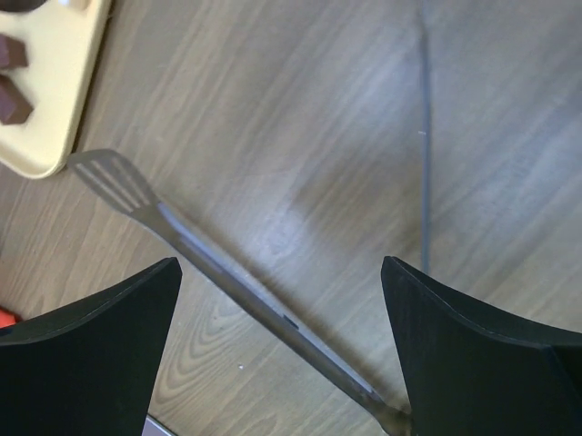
point (502,123) camera depth (inches) = 7.0
point (100,381)–point (114,15) distance (inches) = 9.4
depth at point (412,312) (inches) = 4.4
point (38,203) z distance from camera (inches) = 11.3
larger camera distance point (114,15) or point (366,116) = point (114,15)
